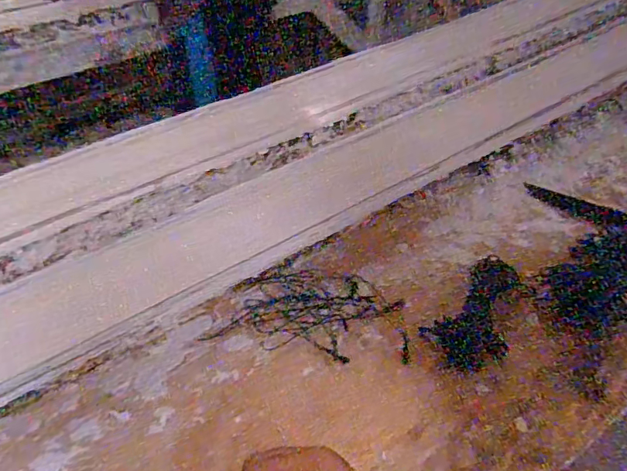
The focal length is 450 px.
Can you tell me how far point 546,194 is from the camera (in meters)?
0.59

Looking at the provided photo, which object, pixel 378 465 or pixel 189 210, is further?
pixel 189 210

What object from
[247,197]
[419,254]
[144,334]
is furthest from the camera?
[247,197]

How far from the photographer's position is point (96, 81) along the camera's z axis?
104.5 centimetres

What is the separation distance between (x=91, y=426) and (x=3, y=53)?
123.4cm

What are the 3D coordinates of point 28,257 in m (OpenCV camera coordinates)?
(-0.325, 0.025, 0.518)

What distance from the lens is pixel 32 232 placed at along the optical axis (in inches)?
20.52

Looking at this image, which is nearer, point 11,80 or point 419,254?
point 419,254

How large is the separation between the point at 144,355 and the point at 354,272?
23.2 centimetres

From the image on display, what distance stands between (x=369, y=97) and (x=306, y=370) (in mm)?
473

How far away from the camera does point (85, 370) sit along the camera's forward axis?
426 mm

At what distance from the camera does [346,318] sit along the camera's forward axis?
458 millimetres

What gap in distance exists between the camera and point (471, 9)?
81.1 cm

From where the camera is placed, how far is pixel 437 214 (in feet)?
1.90

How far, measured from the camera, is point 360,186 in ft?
1.97

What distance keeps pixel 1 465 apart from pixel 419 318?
38.8cm

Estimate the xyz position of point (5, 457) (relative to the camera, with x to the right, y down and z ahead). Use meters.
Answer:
(-0.257, 0.185, 0.380)

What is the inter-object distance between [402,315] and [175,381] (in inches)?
8.98

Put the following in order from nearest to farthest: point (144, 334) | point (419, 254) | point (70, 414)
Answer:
point (70, 414), point (144, 334), point (419, 254)

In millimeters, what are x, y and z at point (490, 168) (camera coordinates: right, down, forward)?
(240, -91, 616)

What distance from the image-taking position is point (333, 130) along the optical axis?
0.69 m

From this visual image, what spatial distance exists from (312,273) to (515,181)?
0.32 metres
